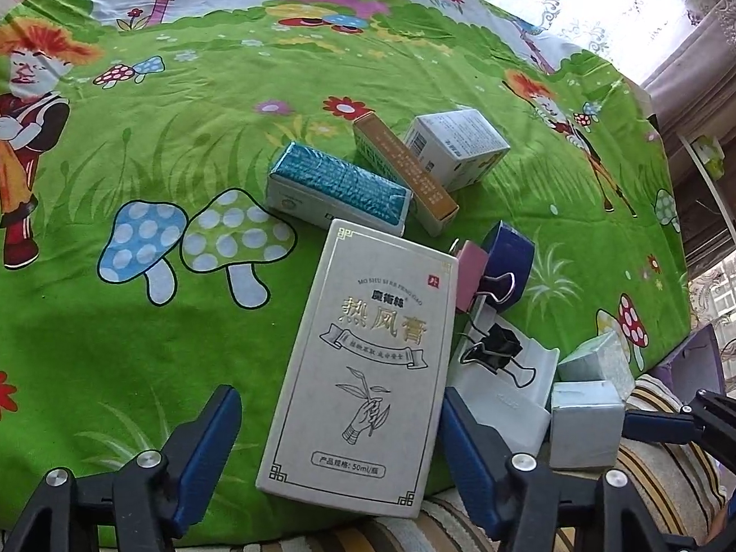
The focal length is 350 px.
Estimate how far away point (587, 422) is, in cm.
12.3
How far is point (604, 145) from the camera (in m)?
0.362
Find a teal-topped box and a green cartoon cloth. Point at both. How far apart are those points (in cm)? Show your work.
Teal-topped box: at (311, 185), depth ~ 15.7 cm
Green cartoon cloth: at (92, 264), depth ~ 14.3 cm
Difference across the image ~ 11.6 cm
Depth difference = 15.7 - 14.3 = 1.4 cm
Straight-line distance = sqrt(difference across the image**2 + depth difference**2) = sqrt(11.6**2 + 1.4**2) = 11.7 cm
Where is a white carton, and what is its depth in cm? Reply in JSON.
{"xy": [355, 424], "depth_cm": 9.9}
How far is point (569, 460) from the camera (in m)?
0.126
